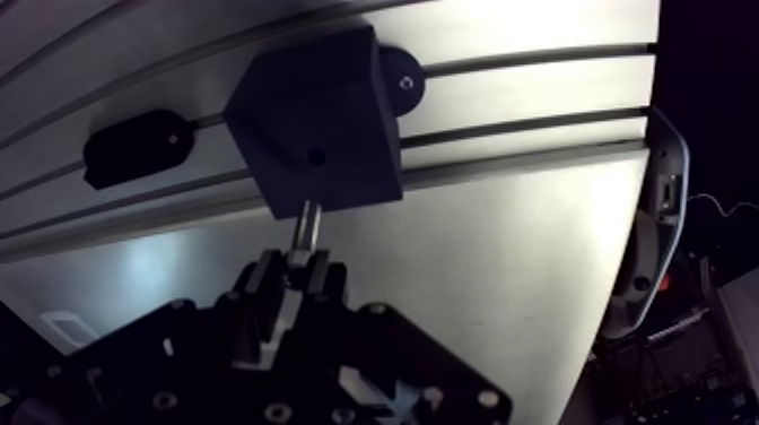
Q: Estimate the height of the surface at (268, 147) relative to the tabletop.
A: roughly 69 mm
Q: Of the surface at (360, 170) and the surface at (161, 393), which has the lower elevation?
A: the surface at (360, 170)
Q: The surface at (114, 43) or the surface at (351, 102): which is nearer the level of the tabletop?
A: the surface at (114, 43)
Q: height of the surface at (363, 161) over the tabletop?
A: roughly 68 mm
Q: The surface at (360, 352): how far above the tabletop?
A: roughly 182 mm
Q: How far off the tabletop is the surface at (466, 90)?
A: roughly 0 mm
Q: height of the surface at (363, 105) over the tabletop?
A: roughly 69 mm
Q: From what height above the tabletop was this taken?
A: roughly 248 mm
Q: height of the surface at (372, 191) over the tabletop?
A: roughly 67 mm
